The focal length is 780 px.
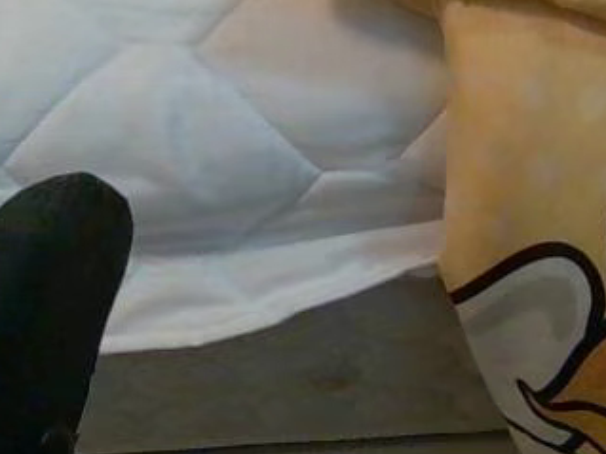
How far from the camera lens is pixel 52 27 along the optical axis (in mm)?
384

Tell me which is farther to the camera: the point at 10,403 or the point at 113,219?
the point at 113,219

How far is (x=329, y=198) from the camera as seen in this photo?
14.56 inches

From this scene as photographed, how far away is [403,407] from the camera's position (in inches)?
20.69

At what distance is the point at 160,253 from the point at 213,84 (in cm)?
9.0

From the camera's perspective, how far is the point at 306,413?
530 millimetres

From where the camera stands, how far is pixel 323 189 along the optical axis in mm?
368

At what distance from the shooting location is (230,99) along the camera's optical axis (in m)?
0.361

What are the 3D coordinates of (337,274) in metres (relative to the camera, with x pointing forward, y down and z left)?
(0.384, 0.023, -0.017)

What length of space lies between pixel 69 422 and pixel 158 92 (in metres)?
0.297

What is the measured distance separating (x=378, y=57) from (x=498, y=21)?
6.3 cm

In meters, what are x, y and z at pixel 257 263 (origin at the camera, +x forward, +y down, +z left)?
(0.388, 0.018, 0.023)

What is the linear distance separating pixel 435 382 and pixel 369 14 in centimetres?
24.7

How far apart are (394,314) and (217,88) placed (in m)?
0.155

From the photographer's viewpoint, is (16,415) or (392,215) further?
(392,215)

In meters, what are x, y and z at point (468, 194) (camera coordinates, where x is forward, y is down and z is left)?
(0.330, -0.014, -0.070)

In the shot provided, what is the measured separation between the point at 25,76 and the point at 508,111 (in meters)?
0.231

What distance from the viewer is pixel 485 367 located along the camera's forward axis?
1.284 feet

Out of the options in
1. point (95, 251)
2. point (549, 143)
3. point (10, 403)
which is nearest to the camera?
point (10, 403)

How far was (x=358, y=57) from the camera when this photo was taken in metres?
0.353

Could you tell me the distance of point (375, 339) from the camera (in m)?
0.446

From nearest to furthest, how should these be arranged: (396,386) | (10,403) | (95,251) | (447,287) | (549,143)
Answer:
(10,403), (95,251), (549,143), (447,287), (396,386)

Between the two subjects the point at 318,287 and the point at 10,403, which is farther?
the point at 318,287
